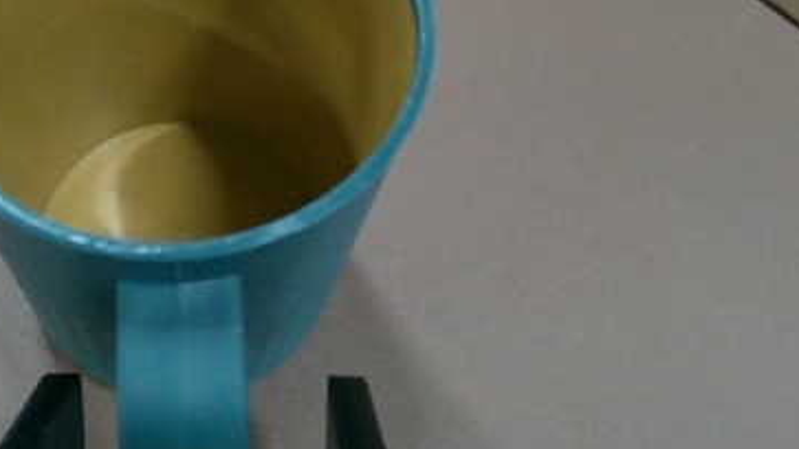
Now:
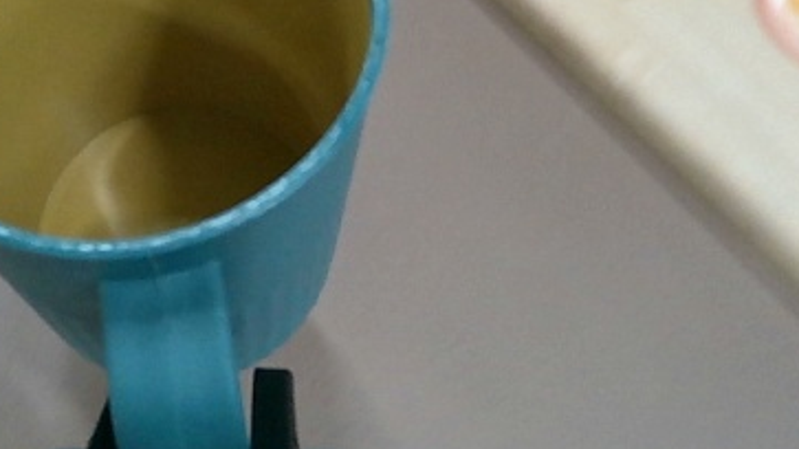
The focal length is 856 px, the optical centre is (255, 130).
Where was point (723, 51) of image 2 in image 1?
out of view
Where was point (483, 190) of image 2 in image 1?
[653, 92]
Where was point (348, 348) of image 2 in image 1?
[523, 266]
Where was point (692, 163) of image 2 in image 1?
out of view
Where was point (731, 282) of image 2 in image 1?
out of view
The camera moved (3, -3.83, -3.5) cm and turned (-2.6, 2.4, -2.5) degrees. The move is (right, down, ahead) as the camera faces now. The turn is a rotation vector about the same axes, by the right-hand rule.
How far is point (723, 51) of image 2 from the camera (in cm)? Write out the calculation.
Match in image 1: out of view, so can't triangulate
Depth by eye ≈ 31.1 cm
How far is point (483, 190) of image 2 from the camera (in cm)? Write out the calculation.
Match in image 1: (653, 92)
Lens distortion: small
Without the rotation = (653, 92) rotated by (2.6, -2.4, 2.5) degrees = (613, 70)
Disparity in x = 613 − 483 = 130 px
Pixels from centre = 613 − 255 = 358 px
Depth = (focal length × move right − pixels from centre × move ahead) ÷ disparity = (856 × 3 − 358 × (-3.5)) ÷ 130 = (2568 − (-1253)) ÷ 130 = 3821 ÷ 130 = 29.4 cm
